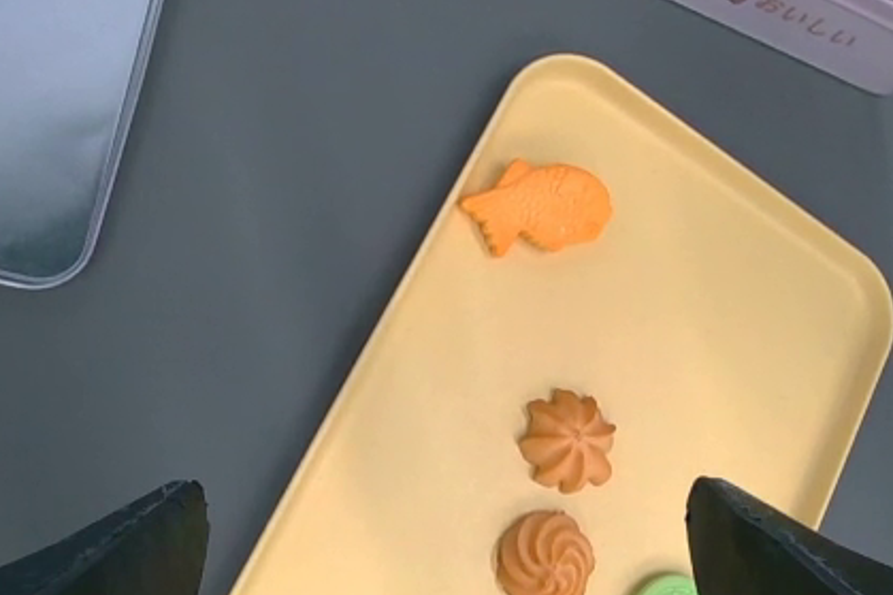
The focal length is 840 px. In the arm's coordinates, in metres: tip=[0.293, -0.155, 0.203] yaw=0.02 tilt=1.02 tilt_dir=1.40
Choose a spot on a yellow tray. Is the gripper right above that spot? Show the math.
Yellow tray: at (719, 323)
Going straight down, the gripper lands at: (310, 499)
Offset right in the image ~ 0.185 m
Offset up in the image ~ 0.079 m
Image right, in the arm's axes = (cos(yaw), sin(yaw)) = (cos(0.02), sin(0.02)) = (1.000, 0.020)
Image up, in the arm's axes = (-sin(yaw), cos(yaw)) = (-0.020, 1.000)
Move = offset right * image right + offset up * image up = 0.185 * (1.000, 0.020) + 0.079 * (-0.020, 1.000) = (0.183, 0.083) m
Goal = tip + move = (0.293, -0.155) + (0.183, 0.083) = (0.476, -0.072) m
Length of the move = sqrt(0.183**2 + 0.083**2) = 0.201 m
Lined up (within 0.02 m)? 0.201 >= 0.02, so no
